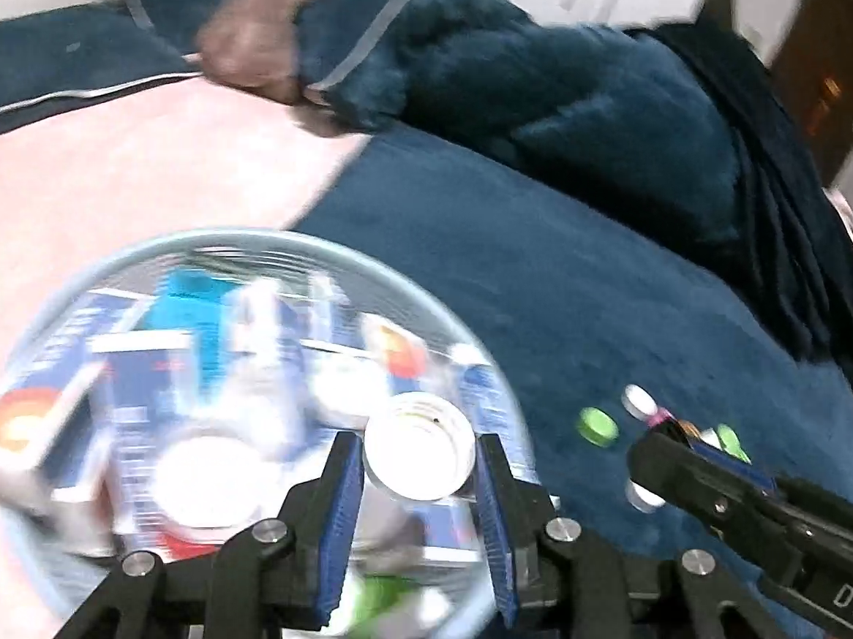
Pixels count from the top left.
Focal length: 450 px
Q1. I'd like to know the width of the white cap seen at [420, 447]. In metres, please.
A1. approximately 0.029 meters

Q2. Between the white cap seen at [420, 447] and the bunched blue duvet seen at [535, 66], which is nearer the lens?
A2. the white cap

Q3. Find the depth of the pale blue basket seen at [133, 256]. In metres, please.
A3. approximately 0.215 meters

